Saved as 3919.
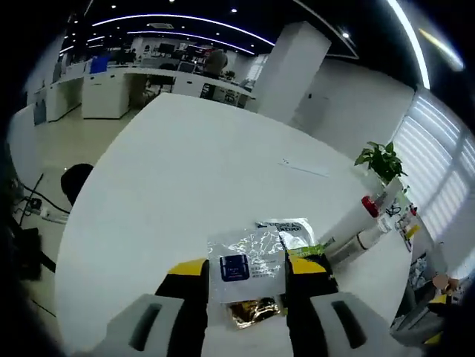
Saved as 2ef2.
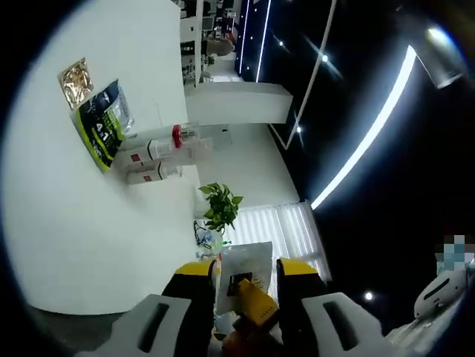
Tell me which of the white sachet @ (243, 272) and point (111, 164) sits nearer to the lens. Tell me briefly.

the white sachet @ (243, 272)

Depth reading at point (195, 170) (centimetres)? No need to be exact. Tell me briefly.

About 145 cm.

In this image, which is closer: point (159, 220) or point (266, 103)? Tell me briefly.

Point (159, 220), I think.

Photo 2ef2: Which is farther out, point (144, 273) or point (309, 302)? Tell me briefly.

It would be point (144, 273).

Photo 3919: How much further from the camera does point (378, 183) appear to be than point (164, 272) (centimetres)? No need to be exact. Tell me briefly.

Just about 62 cm.

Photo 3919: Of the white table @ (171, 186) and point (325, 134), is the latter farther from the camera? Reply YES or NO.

YES

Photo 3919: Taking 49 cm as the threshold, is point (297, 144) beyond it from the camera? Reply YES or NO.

YES

